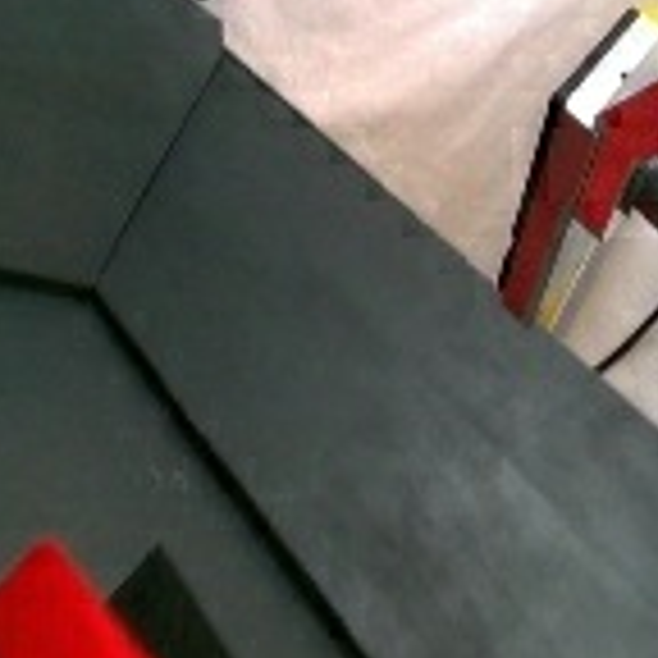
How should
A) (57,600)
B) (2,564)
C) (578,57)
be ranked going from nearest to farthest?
(57,600)
(2,564)
(578,57)

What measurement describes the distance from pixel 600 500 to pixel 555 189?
32.0 cm

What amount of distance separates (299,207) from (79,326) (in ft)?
0.537

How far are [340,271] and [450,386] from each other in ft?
0.314

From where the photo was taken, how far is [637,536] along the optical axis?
0.392 meters

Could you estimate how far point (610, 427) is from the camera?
1.398 feet

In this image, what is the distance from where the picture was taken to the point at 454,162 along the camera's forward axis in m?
0.595

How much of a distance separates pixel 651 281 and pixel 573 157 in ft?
1.526

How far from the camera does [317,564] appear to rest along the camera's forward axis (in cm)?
38.1

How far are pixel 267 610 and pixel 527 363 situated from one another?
198 mm

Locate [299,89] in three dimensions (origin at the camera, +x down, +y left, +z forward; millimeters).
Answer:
(-168, 28, 657)

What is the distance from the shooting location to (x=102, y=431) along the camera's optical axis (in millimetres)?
377

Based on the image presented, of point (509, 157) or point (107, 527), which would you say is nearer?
point (107, 527)

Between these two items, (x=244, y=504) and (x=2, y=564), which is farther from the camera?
(x=244, y=504)

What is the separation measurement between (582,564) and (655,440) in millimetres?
81

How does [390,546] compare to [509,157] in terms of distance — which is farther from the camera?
[509,157]

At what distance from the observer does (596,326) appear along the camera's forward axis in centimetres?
54.6

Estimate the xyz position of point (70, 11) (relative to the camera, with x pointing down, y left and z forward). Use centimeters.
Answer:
(-16.2, 17.5, 46.9)

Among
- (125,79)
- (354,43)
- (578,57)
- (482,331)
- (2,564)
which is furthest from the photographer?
(354,43)

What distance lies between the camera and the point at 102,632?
0.494 feet

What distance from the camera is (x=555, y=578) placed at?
1.246 ft

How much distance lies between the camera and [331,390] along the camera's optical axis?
1.426 feet

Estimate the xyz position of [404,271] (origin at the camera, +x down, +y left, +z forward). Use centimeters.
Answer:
(-2.9, -5.1, 48.3)
